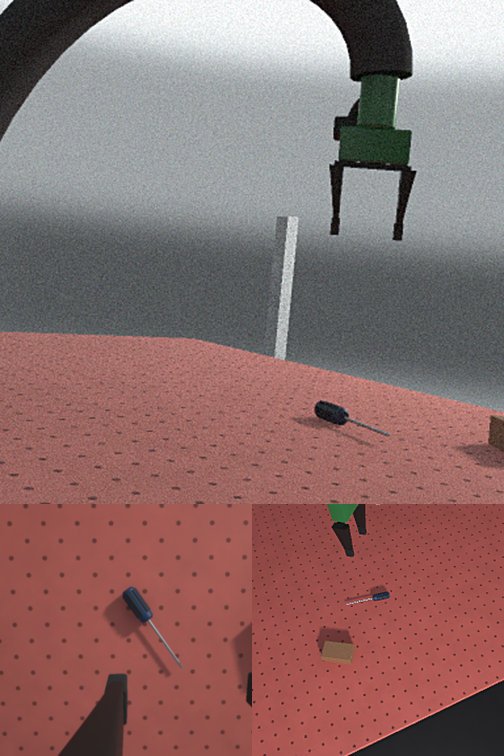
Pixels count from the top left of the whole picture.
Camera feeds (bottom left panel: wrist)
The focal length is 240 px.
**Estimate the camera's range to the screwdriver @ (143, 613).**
32.4 centimetres

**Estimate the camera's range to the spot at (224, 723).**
35.7 centimetres

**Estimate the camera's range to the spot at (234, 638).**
34.5 centimetres

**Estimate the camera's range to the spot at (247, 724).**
35.6 centimetres

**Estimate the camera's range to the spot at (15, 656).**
35.6 centimetres

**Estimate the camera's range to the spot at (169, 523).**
33.2 centimetres

